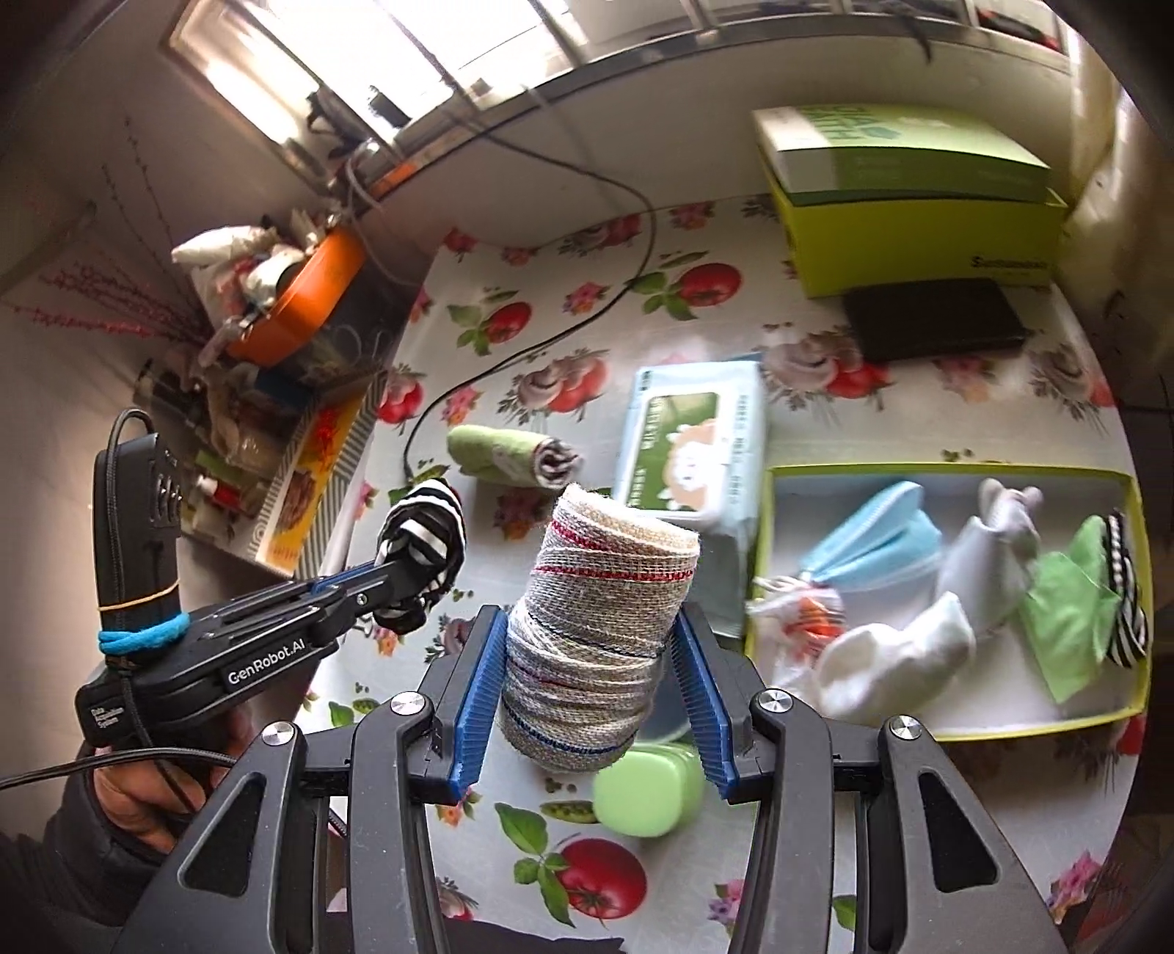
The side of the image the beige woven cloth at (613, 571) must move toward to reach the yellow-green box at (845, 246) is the right.
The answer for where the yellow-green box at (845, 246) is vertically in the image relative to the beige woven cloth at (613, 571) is up.
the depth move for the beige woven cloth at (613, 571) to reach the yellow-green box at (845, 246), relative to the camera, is farther
